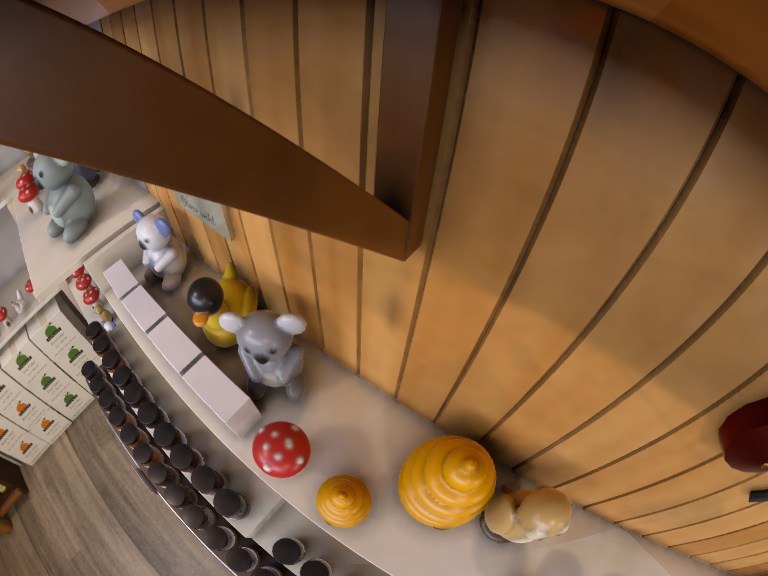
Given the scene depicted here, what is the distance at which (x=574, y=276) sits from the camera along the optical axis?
10.23 inches

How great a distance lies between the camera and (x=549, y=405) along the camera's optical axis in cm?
37.8

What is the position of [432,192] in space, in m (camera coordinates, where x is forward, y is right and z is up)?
(0.298, 0.042, 0.083)

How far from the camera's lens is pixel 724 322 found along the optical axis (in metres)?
0.184

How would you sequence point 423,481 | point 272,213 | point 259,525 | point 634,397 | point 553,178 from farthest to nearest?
point 259,525, point 423,481, point 634,397, point 553,178, point 272,213

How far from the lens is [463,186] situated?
0.901 ft

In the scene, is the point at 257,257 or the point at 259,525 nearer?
the point at 257,257

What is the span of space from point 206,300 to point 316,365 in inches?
9.80

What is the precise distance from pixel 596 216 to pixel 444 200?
13.0 cm

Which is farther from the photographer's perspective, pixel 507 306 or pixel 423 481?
pixel 423 481

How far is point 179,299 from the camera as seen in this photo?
2.445 feet

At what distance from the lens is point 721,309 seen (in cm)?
18.5

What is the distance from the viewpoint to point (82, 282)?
1168 mm

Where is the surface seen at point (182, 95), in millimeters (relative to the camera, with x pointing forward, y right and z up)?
(83, -61, 58)

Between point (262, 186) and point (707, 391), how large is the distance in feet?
1.286

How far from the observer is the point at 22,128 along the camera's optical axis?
0.046 meters

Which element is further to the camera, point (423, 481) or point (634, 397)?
point (423, 481)

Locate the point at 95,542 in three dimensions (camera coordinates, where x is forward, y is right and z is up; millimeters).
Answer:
(1075, -1557, -1374)

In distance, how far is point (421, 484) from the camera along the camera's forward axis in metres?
0.439

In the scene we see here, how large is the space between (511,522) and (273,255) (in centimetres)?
54.7

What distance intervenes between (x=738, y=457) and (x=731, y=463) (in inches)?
0.86

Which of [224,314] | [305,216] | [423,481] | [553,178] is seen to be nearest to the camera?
[305,216]

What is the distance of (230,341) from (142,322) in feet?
0.642
